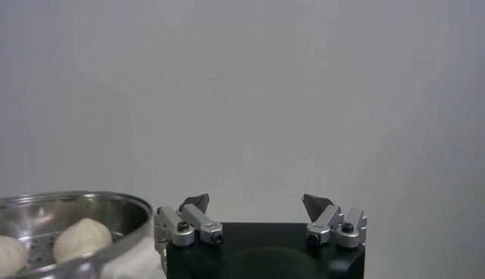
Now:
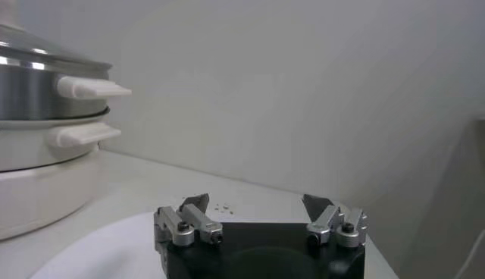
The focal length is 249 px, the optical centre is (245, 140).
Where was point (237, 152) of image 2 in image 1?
hidden
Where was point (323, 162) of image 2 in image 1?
[398, 266]
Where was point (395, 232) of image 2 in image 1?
out of view
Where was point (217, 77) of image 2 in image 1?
[260, 182]
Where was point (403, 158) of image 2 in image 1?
out of view
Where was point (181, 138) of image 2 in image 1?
hidden
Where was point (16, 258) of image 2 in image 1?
out of view
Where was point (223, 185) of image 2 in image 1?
out of view
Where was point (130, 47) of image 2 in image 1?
[170, 161]
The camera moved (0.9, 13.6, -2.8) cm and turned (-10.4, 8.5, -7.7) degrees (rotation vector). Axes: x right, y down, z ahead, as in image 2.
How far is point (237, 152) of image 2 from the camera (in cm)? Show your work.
In image 1: hidden, so can't triangulate
Depth by eye ~ 61.1 cm
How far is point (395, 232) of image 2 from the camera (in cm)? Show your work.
In image 1: out of view, so can't triangulate
Depth by eye ~ 61.8 cm
